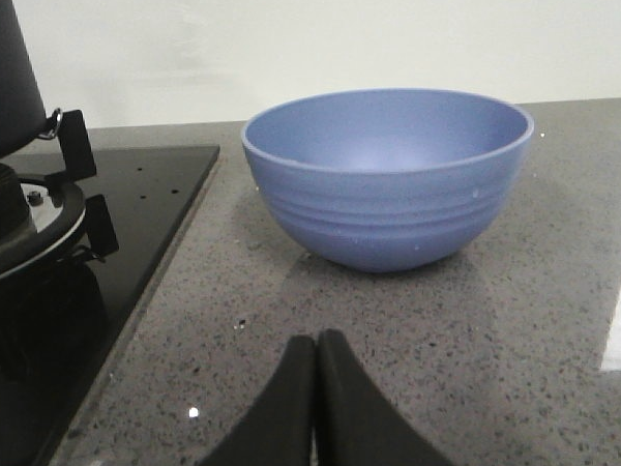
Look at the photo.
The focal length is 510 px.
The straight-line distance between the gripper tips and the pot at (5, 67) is 26.1 centimetres.
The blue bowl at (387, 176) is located 10.4 centimetres from the end effector's fingertips.
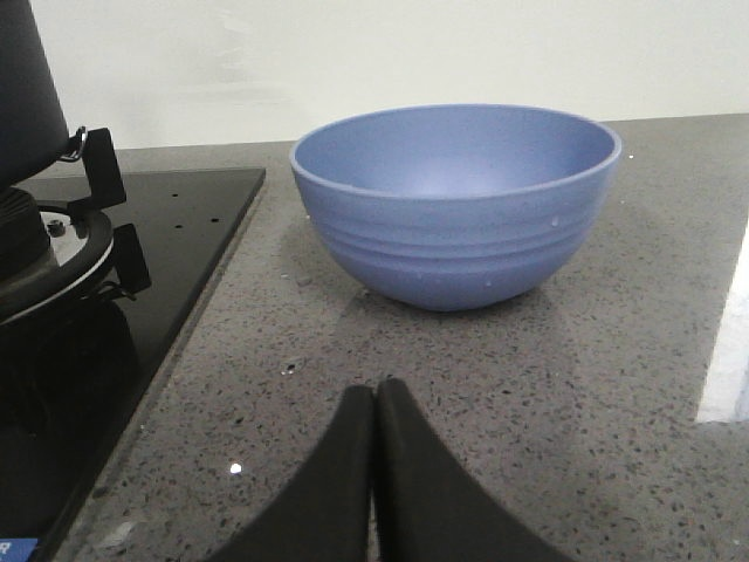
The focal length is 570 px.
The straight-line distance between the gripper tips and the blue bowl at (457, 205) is 10.4 centimetres.
